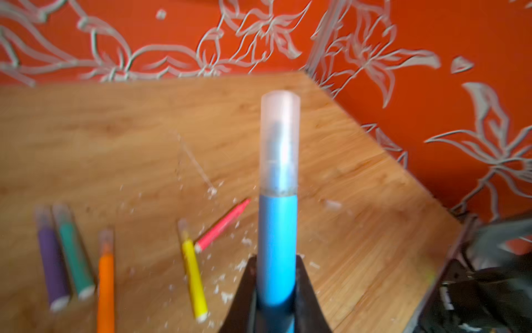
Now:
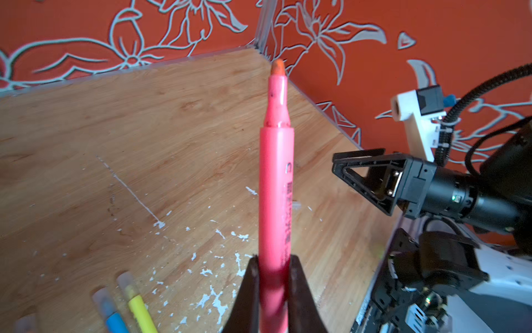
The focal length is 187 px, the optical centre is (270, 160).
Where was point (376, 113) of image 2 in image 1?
[426, 137]
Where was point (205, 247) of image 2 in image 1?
[248, 219]
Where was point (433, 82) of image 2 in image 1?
[494, 105]
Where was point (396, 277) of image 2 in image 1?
[451, 308]
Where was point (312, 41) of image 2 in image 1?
[360, 67]
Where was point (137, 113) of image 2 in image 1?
[206, 105]
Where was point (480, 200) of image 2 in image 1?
out of view
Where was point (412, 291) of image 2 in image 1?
[474, 331]
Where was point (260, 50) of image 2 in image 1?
[309, 75]
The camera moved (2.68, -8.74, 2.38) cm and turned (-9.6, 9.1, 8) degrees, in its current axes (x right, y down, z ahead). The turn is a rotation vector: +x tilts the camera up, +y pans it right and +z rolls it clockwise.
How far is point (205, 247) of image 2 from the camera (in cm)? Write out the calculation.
Match in image 1: (248, 219)
Lens distortion: small, but non-square pixels can throw off triangulation
Depth ≈ 32.3 cm
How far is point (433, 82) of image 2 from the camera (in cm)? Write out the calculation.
Match in image 1: (494, 105)
Lens distortion: small, but non-square pixels can throw off triangulation
Depth ≈ 47.5 cm
